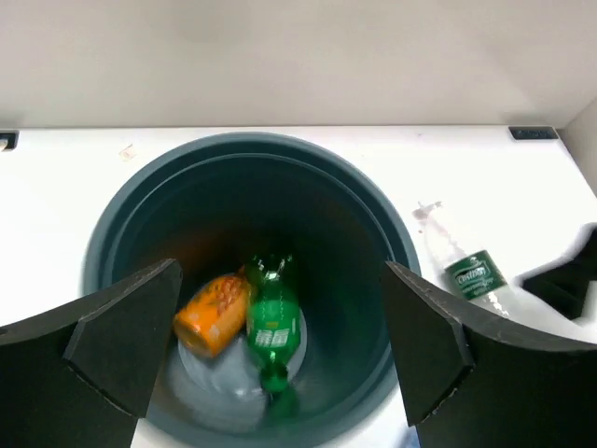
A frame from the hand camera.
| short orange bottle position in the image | [213, 313] |
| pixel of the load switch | not found |
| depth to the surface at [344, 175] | 33.8 centimetres |
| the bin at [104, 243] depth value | 25.0 centimetres |
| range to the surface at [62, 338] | 7.5 centimetres |
